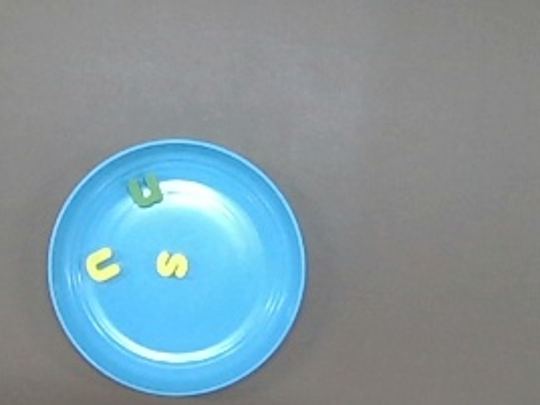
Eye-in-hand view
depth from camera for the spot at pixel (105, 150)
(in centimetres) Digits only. 61.7
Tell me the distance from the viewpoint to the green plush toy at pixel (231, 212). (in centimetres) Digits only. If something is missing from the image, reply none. none
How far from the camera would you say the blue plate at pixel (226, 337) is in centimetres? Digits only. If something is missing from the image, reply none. 61.6
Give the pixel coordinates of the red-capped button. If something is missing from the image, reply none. none
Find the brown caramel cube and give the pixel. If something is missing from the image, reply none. none
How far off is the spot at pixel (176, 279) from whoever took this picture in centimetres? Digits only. 61.4
